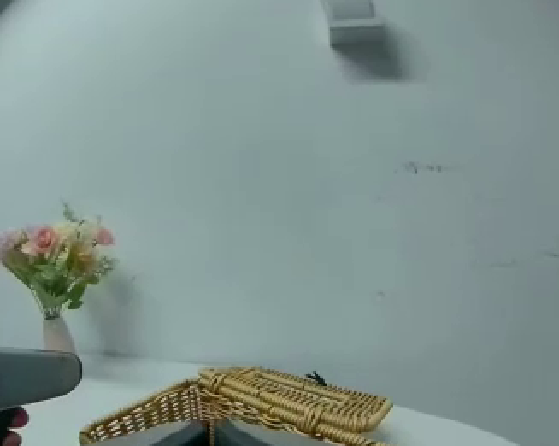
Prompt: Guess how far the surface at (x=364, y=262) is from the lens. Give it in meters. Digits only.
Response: 0.418

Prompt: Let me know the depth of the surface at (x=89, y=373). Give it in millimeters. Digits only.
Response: 358

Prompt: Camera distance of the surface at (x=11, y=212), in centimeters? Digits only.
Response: 51.9

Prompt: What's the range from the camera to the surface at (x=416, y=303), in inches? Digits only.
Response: 15.9

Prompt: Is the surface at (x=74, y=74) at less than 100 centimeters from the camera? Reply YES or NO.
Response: YES

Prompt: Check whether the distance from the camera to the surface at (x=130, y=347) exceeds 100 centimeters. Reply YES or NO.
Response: NO

